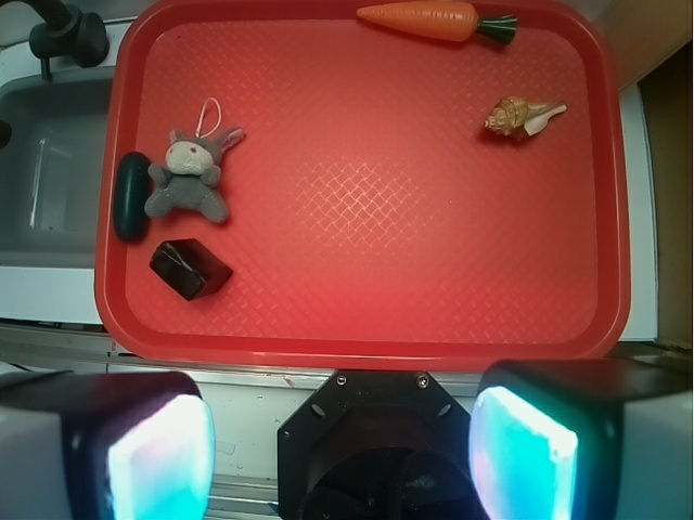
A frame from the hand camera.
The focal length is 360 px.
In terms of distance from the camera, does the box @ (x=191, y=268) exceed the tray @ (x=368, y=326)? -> nope
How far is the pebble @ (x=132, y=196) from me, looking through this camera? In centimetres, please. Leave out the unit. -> 27.1
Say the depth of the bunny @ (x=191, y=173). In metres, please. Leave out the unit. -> 0.253
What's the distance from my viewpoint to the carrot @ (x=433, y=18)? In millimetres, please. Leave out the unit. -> 266
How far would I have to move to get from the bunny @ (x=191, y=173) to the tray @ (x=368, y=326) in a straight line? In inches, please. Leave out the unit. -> 6.8
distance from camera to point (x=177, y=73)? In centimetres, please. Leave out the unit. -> 29.5
